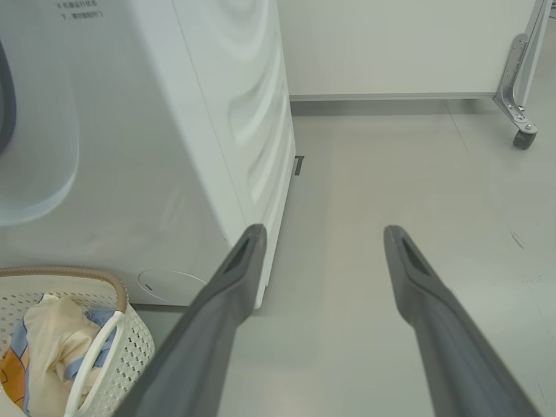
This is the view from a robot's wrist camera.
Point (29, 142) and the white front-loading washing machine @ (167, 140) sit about 0.154 m from each other.
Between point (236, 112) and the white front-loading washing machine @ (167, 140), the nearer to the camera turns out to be the white front-loading washing machine @ (167, 140).
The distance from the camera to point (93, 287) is 0.427 m.
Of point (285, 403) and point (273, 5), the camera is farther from point (273, 5).
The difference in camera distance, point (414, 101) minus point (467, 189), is 0.304 m.
